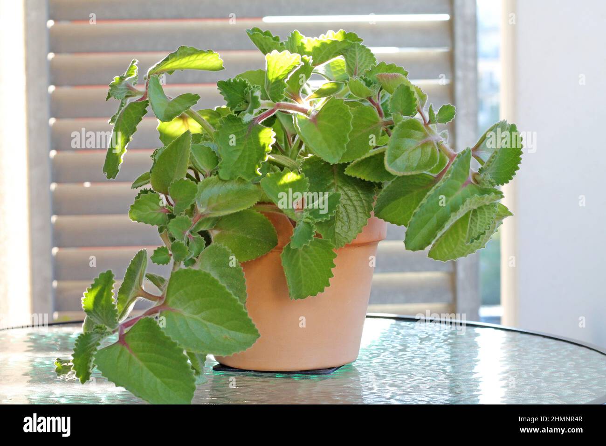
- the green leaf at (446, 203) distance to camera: 86 cm.
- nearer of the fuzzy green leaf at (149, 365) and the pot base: The fuzzy green leaf.
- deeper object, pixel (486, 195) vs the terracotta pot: The terracotta pot.
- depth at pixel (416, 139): 89 cm.
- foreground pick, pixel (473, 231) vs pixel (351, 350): Pixel (473, 231).
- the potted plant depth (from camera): 93 cm.
